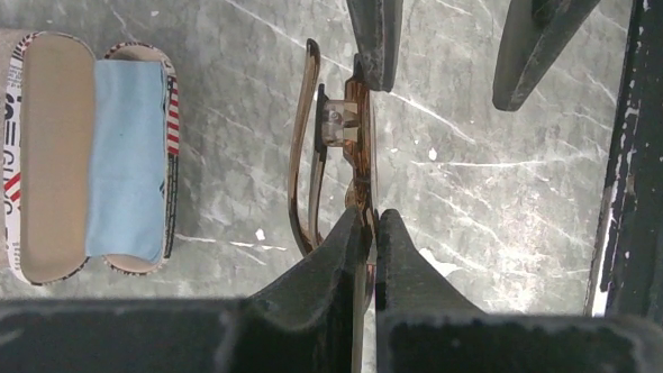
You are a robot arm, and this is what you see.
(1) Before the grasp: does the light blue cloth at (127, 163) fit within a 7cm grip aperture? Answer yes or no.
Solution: Yes
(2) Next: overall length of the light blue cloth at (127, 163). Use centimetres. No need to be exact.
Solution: Tip to tip, the light blue cloth at (127, 163) measures about 14cm.
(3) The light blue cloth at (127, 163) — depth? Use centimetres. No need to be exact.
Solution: Along the camera's viewing axis, the light blue cloth at (127, 163) is 34cm out.
